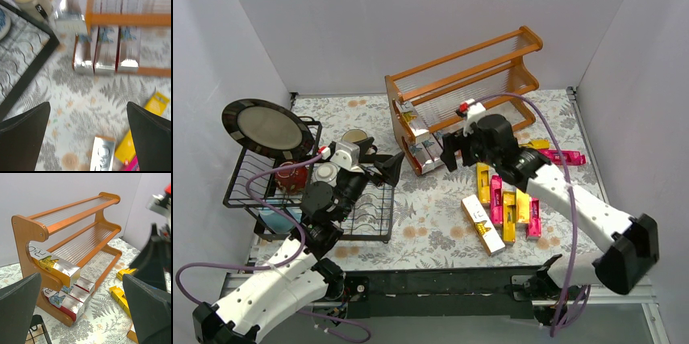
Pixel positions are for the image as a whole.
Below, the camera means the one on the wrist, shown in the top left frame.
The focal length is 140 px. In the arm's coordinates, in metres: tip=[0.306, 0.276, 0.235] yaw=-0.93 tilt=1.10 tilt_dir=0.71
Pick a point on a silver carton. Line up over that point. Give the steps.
Silver carton: at (102, 155)
Spot straight below the gripper: (99, 113)
Error right in the picture ≈ 0.007 m
Error up in the picture ≈ -0.090 m
Picture right, in the arm's axes = (cos(yaw), sin(yaw)) = (cos(-0.93), sin(-0.93)) = (0.598, -0.802)
Picture up, in the arm's axes = (-sin(yaw), cos(yaw)) = (0.802, 0.598)
Move = error right × picture right + error up × picture up = 0.007 × (0.598, -0.802) + (-0.090) × (0.802, 0.598) = (-0.068, -0.059) m
New position = tip + move = (0.306, 0.276) + (-0.068, -0.059) = (0.238, 0.217) m
Distance to move = √((-0.068)² + (-0.059)²) = 0.090 m
Already lined up (within 0.02 m)? 0.090 ≥ 0.02, so no
